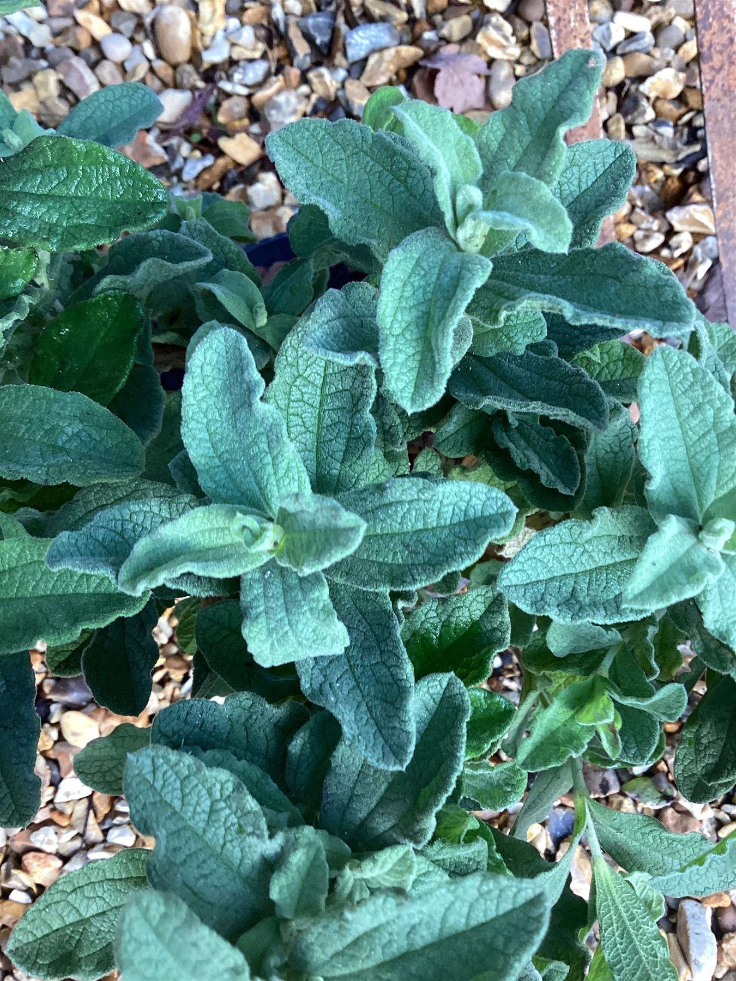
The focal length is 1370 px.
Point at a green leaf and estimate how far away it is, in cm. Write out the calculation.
Position in the image: (589, 289)
Opposite edges: (489, 279), (691, 301)
Span in the image = √((691 - 489)² + (301 - 279)²) = 203 px
Actual span ≈ 6.0 cm
Distance = focal length · actual span / span in the image = 1370 · 6.0 / 203 = 40.5 cm
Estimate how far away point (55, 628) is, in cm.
41.8
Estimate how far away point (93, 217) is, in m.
0.45
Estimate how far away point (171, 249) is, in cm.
48.9
